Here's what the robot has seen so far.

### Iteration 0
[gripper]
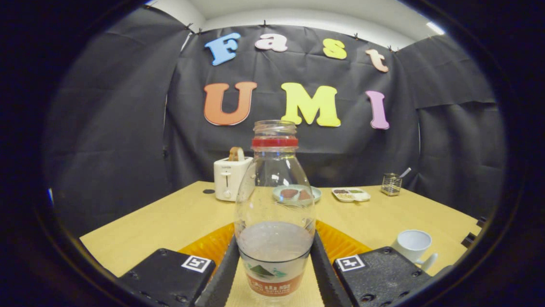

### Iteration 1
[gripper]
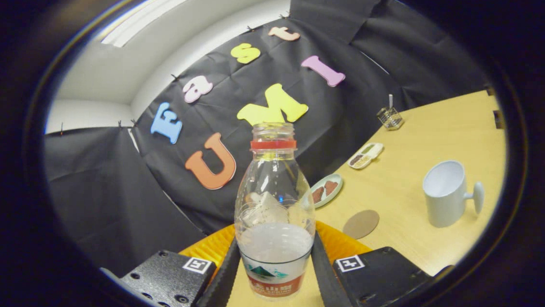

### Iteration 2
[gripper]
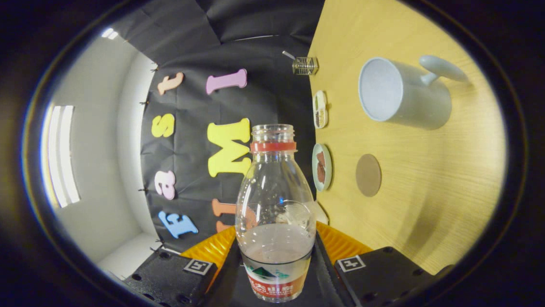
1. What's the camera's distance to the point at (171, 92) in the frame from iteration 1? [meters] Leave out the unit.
0.978
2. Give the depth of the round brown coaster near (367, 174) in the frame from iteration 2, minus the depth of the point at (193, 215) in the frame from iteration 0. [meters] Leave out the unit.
-0.092
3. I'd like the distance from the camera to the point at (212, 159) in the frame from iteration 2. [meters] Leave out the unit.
0.912
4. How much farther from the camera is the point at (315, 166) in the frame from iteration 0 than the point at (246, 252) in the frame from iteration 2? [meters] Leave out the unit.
0.740
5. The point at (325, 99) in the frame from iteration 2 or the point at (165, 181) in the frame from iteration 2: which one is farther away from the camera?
point at (165, 181) in the frame from iteration 2
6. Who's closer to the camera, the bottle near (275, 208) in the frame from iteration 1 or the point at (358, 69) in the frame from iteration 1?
bottle near (275, 208) in the frame from iteration 1
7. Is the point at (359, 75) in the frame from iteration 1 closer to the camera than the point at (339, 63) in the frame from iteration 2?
No.
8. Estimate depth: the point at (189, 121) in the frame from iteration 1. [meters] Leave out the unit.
0.942
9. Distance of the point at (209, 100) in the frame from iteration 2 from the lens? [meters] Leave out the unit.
0.911
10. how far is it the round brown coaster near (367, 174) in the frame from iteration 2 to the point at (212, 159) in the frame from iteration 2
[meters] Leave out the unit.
0.837
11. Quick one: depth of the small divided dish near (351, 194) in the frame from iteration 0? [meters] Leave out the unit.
0.601
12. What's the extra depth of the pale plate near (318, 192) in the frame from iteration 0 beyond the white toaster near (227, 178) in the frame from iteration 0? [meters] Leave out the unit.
0.085
